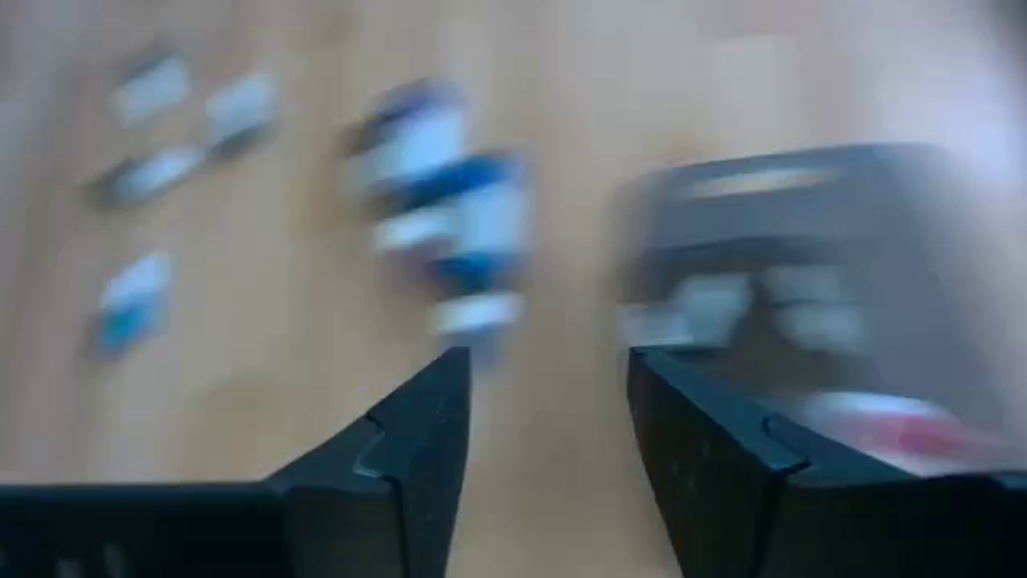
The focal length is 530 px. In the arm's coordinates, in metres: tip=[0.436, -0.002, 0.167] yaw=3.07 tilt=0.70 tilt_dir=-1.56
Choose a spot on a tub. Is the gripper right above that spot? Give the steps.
Tub: pixel (803, 273)
Going straight down, the gripper lands at: (554, 436)
Error right in the image ≈ 0.144 m
Error up in the image ≈ 0.089 m
Image right, in the arm's axes = (cos(yaw), sin(yaw)) = (cos(3.07), sin(3.07)) = (-0.997, 0.072)
Image up, in the arm's axes = (-sin(yaw), cos(yaw)) = (-0.072, -0.997)
Move = error right × image right + error up × image up = 0.144 × (-0.997, 0.072) + 0.089 × (-0.072, -0.997) = (-0.150, -0.078) m
New position = tip + move = (0.436, -0.002) + (-0.150, -0.078) = (0.286, -0.080) m
Length of the move = √((-0.150)² + (-0.078)²) = 0.169 m
Lined up (within 0.02 m)? 0.169 ≥ 0.02, so no
